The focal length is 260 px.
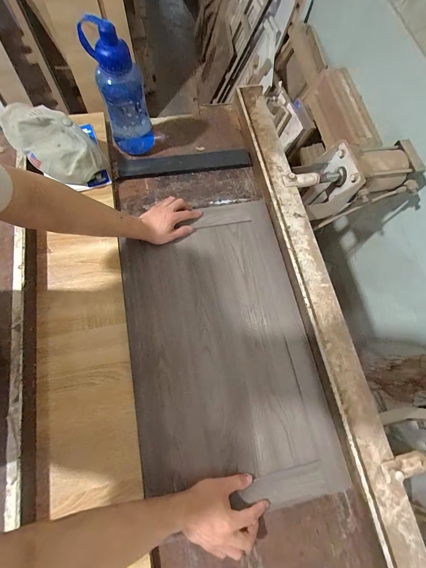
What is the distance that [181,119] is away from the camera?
74.1 cm

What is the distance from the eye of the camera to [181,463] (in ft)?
1.601

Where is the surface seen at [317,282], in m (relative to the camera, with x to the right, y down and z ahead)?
(0.248, -0.003, 0.608)

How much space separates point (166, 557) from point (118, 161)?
2.810 ft

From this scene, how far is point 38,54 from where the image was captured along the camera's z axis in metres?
1.144

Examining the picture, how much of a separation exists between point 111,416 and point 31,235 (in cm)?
42.7

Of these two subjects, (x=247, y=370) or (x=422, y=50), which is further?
(x=422, y=50)

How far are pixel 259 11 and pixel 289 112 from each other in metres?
0.599

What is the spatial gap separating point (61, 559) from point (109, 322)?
1.144 feet

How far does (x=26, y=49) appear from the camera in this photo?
111.1 centimetres

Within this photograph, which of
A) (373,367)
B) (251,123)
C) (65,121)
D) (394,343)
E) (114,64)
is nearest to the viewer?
(114,64)

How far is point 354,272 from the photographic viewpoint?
113.0cm

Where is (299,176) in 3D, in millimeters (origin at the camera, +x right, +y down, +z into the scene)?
(227, -283, 675)

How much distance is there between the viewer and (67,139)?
577 mm

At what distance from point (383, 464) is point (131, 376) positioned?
1.702 ft

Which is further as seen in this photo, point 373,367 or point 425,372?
point 373,367

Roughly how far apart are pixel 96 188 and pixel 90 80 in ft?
3.223

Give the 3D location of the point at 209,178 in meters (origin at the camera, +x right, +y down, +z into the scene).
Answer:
(-0.011, -0.289, 0.700)

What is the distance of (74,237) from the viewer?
596mm

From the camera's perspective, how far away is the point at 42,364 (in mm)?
505

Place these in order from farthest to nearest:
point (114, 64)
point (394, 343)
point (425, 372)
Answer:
point (394, 343), point (425, 372), point (114, 64)

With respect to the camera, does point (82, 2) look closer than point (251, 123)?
No

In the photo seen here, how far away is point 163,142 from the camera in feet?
2.377
